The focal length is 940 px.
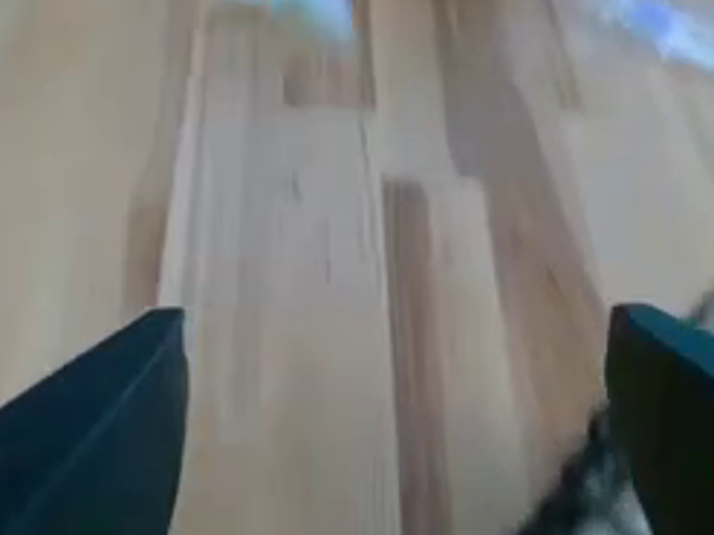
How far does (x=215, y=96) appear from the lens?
41.8cm

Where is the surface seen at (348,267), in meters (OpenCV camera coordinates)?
(-0.004, -0.001, 0.368)

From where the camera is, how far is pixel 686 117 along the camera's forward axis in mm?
450

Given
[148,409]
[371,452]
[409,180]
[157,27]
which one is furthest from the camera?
[157,27]

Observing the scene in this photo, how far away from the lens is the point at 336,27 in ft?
1.500

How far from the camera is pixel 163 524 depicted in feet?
0.311

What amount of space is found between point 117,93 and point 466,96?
162 millimetres

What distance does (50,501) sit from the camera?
2.59 inches

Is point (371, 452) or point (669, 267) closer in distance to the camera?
point (371, 452)

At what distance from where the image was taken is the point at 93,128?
1.298 ft

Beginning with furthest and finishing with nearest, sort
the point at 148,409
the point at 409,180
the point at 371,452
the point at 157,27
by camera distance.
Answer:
the point at 157,27 > the point at 409,180 > the point at 371,452 > the point at 148,409

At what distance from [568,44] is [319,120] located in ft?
0.473

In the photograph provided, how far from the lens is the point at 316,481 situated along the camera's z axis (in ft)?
1.028

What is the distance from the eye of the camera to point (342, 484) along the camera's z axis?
0.314 meters

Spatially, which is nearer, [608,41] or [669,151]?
[669,151]

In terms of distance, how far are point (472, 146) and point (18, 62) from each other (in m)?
0.210

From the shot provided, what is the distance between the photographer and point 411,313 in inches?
14.11

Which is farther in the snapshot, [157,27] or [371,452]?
[157,27]

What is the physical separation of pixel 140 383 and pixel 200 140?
32.5 cm

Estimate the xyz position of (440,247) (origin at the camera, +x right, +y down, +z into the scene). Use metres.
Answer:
(0.034, -0.009, 0.380)

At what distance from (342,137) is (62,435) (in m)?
0.346

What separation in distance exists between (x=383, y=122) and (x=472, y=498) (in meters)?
0.177

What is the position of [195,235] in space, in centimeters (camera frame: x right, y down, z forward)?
(-6.4, -1.3, 36.8)
